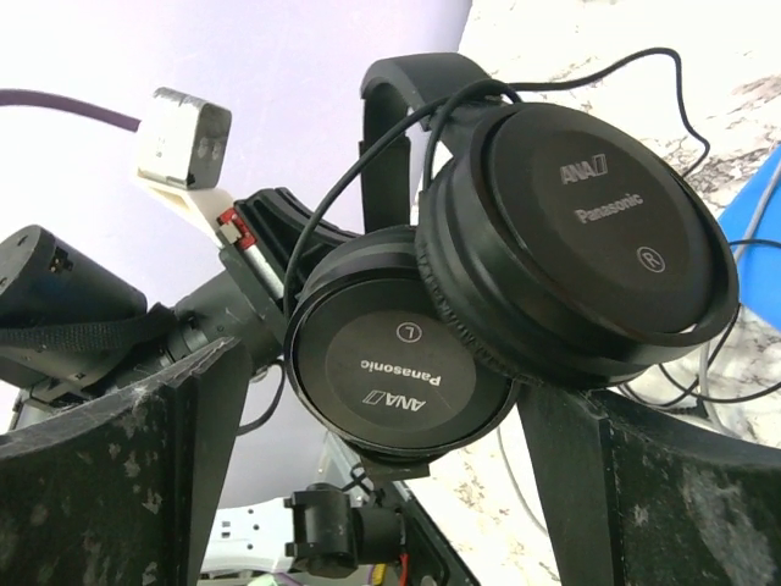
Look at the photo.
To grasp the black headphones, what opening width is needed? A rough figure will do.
Best guess: 88 mm.
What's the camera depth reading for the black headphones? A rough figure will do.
Somewhere near 89 mm.
